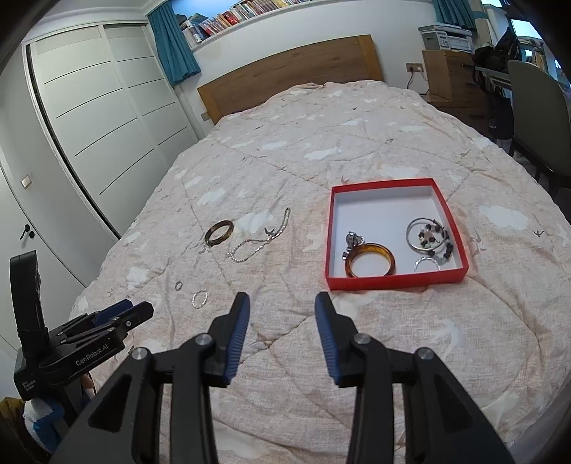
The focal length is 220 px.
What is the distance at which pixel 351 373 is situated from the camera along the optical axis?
0.064 metres

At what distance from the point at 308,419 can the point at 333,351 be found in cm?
19.0

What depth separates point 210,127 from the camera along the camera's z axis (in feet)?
6.201

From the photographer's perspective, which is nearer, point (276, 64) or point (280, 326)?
point (280, 326)

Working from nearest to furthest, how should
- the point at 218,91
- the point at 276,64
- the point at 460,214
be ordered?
the point at 460,214 → the point at 276,64 → the point at 218,91

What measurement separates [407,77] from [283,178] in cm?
176.7

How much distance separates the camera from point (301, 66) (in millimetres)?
1342

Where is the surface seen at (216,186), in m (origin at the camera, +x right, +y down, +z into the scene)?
(-0.223, -0.181, 0.701)

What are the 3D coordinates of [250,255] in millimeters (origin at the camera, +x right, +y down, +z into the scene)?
(-59, 28, 403)

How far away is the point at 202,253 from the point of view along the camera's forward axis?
46.0 centimetres

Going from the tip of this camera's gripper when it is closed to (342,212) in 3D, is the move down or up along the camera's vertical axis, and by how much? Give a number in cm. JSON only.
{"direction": "up", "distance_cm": 9.0}

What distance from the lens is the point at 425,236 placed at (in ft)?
0.976

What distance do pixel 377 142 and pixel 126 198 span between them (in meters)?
1.389

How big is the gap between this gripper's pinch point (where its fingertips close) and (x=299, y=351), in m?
0.157

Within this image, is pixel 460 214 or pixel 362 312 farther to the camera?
pixel 460 214

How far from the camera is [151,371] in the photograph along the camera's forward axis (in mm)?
59

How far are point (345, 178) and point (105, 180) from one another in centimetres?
131.3

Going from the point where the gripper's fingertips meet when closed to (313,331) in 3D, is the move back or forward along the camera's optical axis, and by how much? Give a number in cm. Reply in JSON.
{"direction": "forward", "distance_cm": 13.0}

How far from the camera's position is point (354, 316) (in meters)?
0.253

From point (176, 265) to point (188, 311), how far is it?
0.137 metres

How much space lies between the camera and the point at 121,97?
3.262 feet

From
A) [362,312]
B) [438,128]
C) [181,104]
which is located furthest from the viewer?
[181,104]

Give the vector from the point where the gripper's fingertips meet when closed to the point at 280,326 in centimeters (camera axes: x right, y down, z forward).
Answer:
(-0.4, 8.3, 16.0)

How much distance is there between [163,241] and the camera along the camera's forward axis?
0.553 metres

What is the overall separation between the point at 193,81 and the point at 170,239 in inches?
73.63

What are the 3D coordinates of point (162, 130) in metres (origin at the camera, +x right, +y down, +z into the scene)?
(-0.993, -0.907, 1.451)
